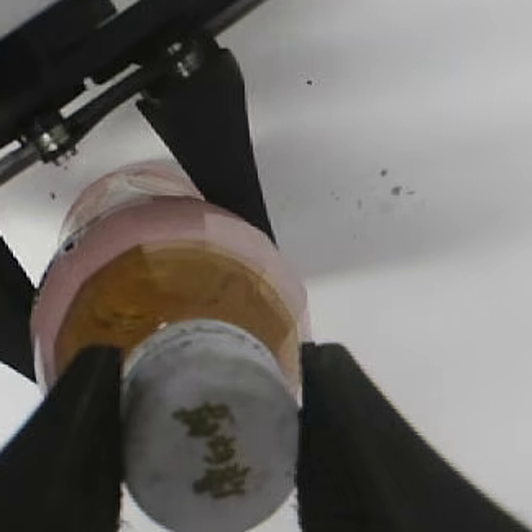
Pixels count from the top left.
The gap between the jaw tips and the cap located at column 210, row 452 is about 0.7 centimeters.
